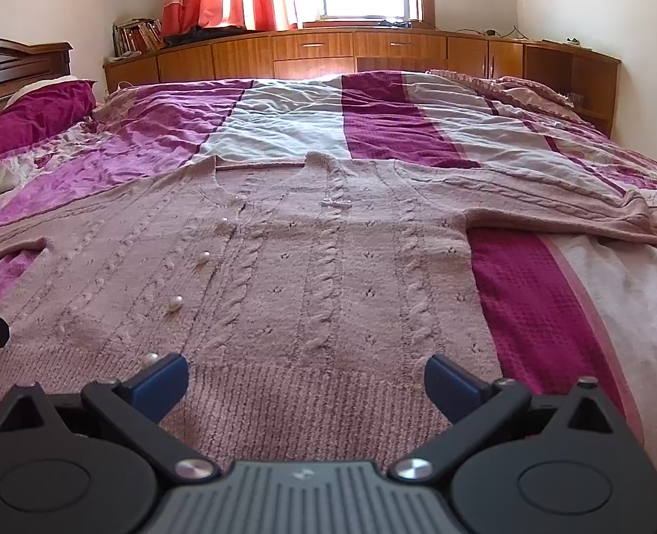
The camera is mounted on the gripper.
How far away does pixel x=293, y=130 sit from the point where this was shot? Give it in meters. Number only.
0.747

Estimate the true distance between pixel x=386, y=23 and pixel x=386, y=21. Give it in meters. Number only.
0.042

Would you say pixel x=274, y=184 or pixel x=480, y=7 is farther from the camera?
pixel x=480, y=7

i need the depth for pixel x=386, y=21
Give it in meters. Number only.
2.279

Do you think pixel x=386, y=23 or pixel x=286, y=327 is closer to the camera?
pixel x=286, y=327

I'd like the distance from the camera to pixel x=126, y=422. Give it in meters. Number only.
0.065

